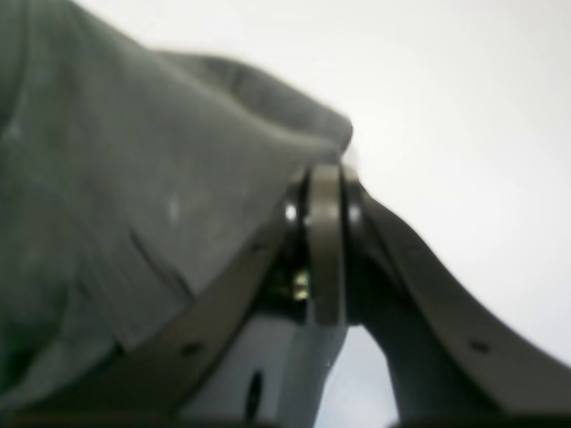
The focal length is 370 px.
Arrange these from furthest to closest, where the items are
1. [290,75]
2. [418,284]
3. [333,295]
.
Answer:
[290,75]
[333,295]
[418,284]

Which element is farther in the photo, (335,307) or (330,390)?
(330,390)

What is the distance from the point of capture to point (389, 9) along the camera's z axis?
226 mm

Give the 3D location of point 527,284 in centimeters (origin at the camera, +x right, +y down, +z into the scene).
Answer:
(19.2, 5.6, 27.2)

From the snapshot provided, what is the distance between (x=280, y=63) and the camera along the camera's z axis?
0.202 metres

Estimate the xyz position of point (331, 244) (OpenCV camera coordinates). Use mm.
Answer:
(12, 8, 93)

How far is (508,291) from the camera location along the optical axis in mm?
265

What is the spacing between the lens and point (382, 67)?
0.225 metres

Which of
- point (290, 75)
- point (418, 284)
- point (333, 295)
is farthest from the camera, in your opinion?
point (290, 75)

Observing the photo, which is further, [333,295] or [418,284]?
[333,295]

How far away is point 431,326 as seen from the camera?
0.192ft

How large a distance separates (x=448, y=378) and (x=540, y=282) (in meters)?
0.288

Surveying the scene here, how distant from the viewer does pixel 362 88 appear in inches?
8.68

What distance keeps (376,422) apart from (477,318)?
0.201 metres

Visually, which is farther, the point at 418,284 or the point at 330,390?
the point at 330,390

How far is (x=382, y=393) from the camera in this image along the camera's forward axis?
0.227 m

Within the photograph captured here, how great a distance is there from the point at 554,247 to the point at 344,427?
222 mm

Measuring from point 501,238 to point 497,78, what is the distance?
0.119 metres

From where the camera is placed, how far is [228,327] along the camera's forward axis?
63 millimetres

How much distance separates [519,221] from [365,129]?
152mm

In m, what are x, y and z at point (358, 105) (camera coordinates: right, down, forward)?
(0.044, -0.064, 0.219)

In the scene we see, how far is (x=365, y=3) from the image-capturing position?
220mm

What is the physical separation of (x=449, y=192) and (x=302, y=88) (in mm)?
123
